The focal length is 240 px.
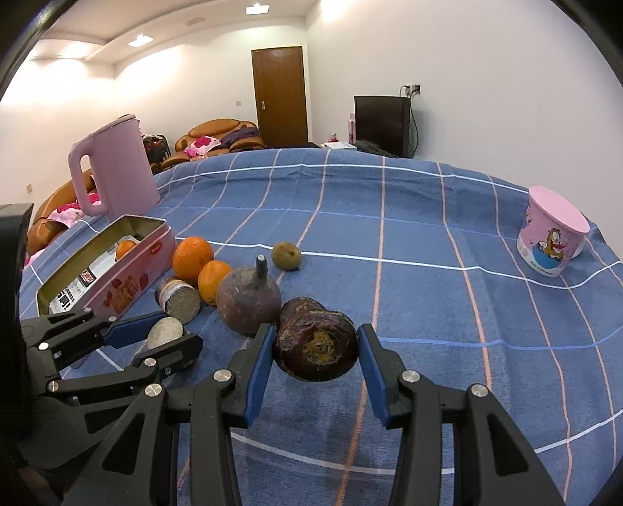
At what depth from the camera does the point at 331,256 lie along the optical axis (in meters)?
0.242

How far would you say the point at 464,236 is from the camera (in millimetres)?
259

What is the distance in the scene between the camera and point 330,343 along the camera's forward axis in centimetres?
10.7

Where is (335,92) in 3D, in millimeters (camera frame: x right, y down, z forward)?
(272, -2220, 2419)

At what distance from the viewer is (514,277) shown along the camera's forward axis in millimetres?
197

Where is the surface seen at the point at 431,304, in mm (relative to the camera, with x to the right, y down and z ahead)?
(98, 31, 181)

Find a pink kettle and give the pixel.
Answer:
(115, 166)

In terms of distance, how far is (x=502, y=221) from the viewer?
266 mm

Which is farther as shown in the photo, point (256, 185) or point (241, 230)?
point (256, 185)

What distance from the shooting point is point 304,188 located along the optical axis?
34.7 cm

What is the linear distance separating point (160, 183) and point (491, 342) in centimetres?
65.1

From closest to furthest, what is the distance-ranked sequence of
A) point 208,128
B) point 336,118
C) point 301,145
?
point 336,118 < point 208,128 < point 301,145

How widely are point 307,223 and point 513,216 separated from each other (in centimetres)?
30.8

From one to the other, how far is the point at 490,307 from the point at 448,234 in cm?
12.5

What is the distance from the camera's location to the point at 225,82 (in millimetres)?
2933

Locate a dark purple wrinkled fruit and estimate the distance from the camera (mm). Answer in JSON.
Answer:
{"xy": [316, 344], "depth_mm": 106}

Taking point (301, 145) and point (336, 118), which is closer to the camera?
point (336, 118)

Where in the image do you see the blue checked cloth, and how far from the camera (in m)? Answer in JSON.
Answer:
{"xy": [409, 218], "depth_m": 0.296}

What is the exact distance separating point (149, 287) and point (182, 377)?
13.0cm

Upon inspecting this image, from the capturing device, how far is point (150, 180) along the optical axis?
39.8 cm
